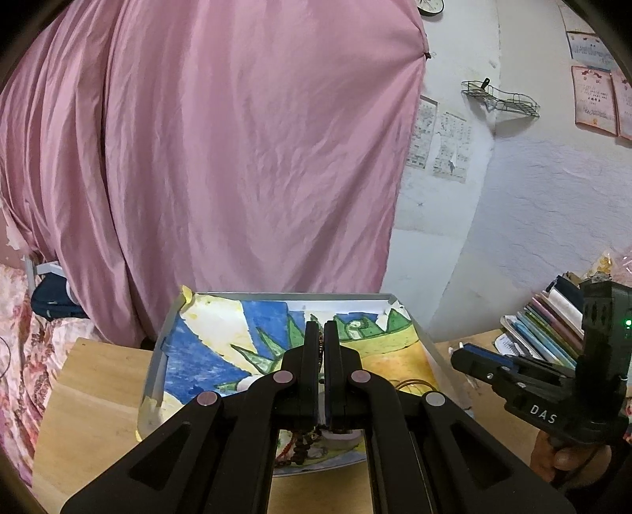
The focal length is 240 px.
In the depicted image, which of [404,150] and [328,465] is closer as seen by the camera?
[328,465]

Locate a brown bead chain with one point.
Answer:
(300, 448)

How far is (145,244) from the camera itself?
24.48 inches

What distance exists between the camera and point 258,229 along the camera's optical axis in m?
0.742

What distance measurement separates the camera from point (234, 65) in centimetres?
47.4

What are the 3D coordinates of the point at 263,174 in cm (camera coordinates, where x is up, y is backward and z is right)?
(26.7, -65.9, -15.7)

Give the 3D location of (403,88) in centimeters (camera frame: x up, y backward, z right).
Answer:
(54.9, -56.7, 26.6)

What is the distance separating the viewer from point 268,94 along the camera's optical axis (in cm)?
53.7

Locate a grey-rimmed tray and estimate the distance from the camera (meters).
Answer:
[277,295], 0.363 meters

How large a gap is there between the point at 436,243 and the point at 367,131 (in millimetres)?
598

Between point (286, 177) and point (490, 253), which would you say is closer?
point (286, 177)

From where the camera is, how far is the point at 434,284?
1.099 metres

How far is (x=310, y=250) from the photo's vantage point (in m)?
0.797

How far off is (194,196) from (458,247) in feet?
3.692

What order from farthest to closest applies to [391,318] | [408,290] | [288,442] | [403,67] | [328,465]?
[408,290] → [403,67] → [391,318] → [288,442] → [328,465]

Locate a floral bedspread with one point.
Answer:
(23, 335)

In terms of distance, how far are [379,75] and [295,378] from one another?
791 mm

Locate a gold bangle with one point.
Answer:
(411, 382)

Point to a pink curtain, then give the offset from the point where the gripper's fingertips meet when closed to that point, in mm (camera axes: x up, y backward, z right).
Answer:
[217,137], offset (405, -455, -288)

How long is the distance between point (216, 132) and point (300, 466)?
752 millimetres

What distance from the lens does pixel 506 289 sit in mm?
774

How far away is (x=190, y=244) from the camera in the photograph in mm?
739
